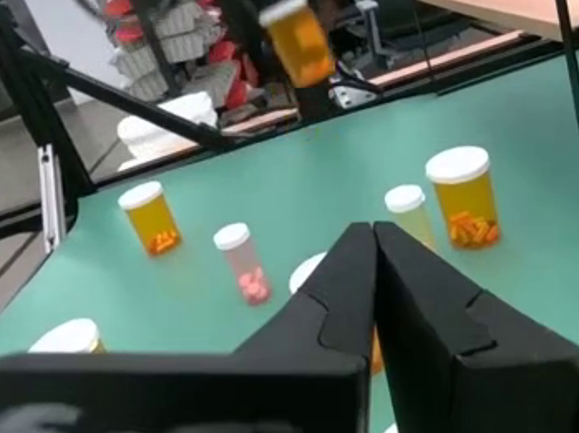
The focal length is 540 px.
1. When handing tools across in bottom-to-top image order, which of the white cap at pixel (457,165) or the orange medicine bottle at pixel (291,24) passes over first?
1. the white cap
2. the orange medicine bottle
1
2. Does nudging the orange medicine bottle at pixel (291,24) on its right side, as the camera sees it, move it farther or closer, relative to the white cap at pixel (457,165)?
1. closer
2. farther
2
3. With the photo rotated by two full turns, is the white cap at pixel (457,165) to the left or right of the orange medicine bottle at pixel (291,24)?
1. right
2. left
1
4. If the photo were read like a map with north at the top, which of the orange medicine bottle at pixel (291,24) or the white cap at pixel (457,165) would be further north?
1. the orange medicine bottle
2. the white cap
1
